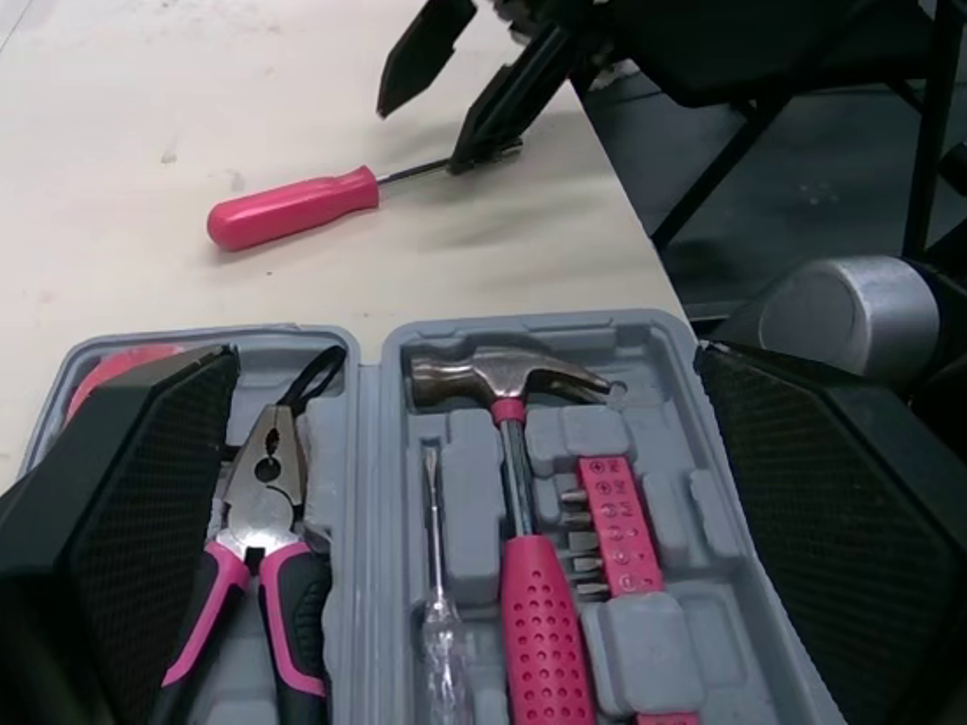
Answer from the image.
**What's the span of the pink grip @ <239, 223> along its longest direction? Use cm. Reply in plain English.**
Approximately 8.3 cm.

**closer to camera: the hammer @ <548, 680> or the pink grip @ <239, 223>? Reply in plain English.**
It looks like the hammer is nearer.

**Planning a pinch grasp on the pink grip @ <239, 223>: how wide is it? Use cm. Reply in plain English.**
Just about 2.2 cm.

